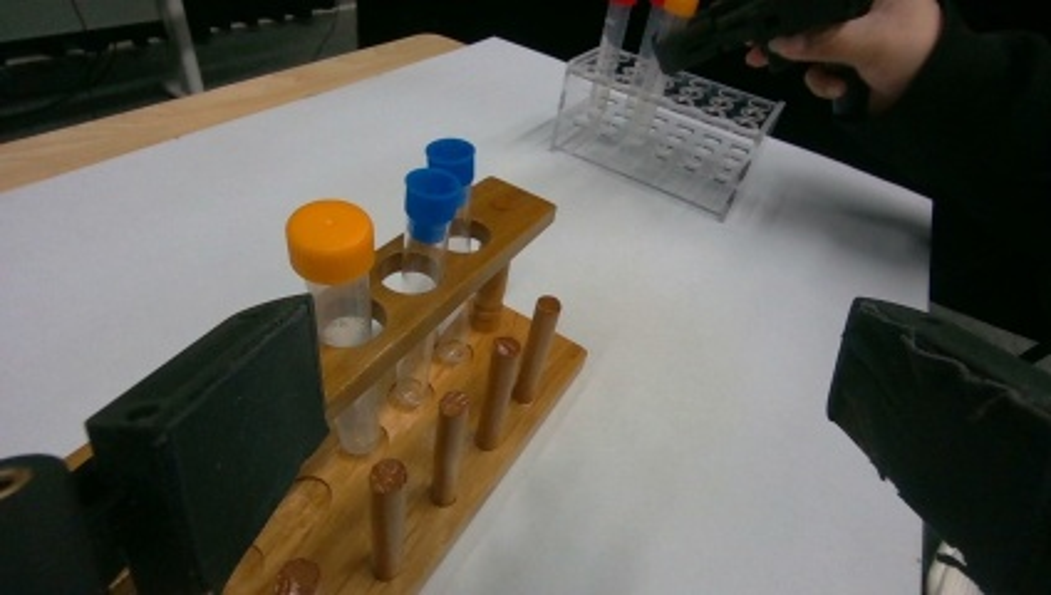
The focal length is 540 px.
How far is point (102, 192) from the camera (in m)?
0.32
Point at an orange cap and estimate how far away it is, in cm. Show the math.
Pixel: (330, 224)
Opposite edges: (288, 241), (373, 241)
Span in the image = 373 - 288 = 85 px
Real span ≈ 1.9 cm
Distance from the camera = focal length × real span / span in the image = 540 × 1.9 / 85 = 12.1 cm
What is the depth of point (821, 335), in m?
0.33
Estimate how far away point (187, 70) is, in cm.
157.2
